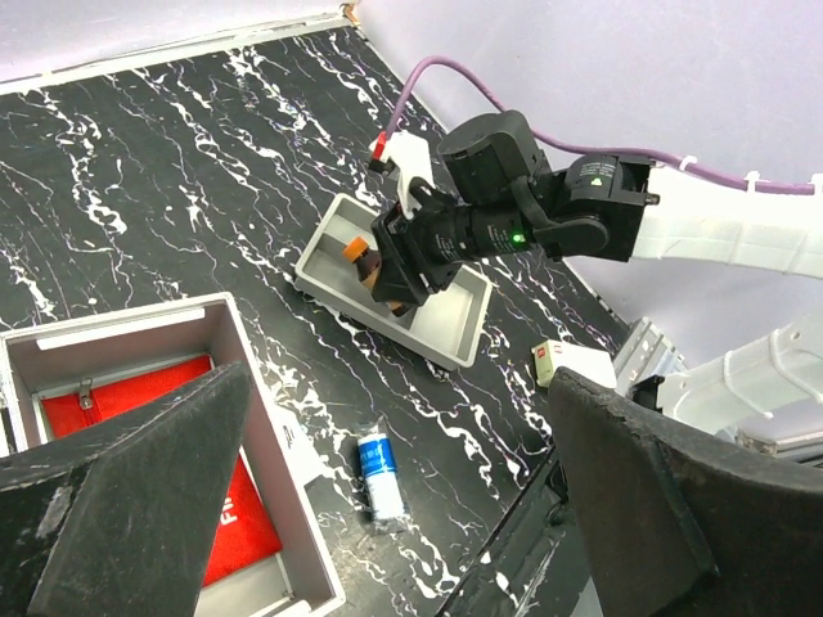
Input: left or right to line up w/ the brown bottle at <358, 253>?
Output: Left
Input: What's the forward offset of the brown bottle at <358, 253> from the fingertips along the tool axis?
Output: About 33 centimeters
